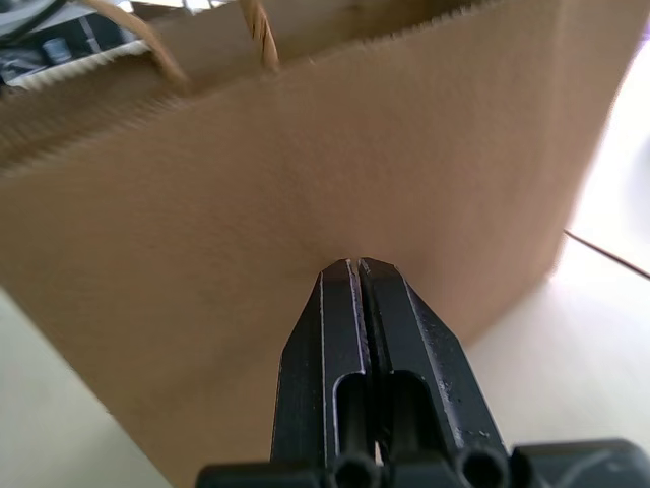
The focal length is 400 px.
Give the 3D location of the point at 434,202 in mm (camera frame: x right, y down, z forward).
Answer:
(30, -11, 104)

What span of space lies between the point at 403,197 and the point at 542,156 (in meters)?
0.05

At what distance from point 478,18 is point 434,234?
0.170ft

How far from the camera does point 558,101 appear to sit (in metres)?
0.11

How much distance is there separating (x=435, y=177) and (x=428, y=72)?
26 millimetres

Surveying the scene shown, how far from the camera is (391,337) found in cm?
6.7

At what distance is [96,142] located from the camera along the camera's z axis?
2.42 inches

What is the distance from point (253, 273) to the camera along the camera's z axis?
0.288 feet

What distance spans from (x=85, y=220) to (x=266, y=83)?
0.04 m

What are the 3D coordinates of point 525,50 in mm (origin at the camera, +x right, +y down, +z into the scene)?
(50, -47, 97)

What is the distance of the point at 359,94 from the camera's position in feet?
0.26

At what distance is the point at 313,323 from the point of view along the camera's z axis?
0.239 feet

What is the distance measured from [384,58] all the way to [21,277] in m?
0.08

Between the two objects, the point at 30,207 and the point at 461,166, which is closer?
the point at 30,207

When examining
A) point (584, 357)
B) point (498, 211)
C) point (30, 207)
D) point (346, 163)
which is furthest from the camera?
point (584, 357)

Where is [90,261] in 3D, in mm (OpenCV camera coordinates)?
(-40, 3, 70)

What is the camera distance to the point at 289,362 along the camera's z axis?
6.6 centimetres

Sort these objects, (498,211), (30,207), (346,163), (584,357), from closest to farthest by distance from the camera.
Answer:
(30,207) → (346,163) → (498,211) → (584,357)

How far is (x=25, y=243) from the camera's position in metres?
0.06

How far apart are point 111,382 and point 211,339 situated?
2.2cm

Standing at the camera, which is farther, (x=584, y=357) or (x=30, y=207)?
(x=584, y=357)

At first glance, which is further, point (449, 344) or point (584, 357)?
point (584, 357)

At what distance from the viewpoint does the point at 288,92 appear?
0.07 meters
